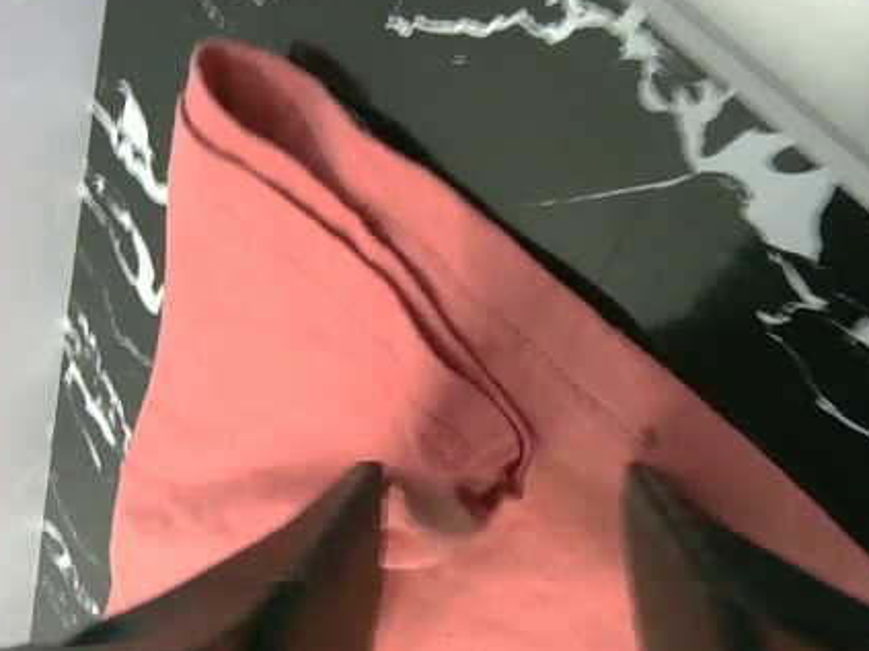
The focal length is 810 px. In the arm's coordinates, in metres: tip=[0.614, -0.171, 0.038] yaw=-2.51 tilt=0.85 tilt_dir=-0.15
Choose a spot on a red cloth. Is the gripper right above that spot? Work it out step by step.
Red cloth: pixel (354, 317)
Spot straight below the gripper: (562, 449)
Offset right in the picture ≈ -0.053 m
Offset up in the picture ≈ 0.021 m
Picture right, in the arm's axes = (cos(yaw), sin(yaw)) = (cos(-2.51), sin(-2.51)) = (-0.807, -0.590)
Picture up, in the arm's axes = (-sin(yaw), cos(yaw)) = (0.590, -0.807)
Move = offset right * picture right + offset up * picture up = -0.053 * (-0.807, -0.590) + 0.021 * (0.590, -0.807) = (0.055, 0.014) m
New position = tip + move = (0.614, -0.171) + (0.055, 0.014) = (0.669, -0.157) m
Distance to move = sqrt(0.055^2 + 0.014^2) = 0.057 m
Lined up (within 0.02 m)? 0.057 >= 0.02, so no
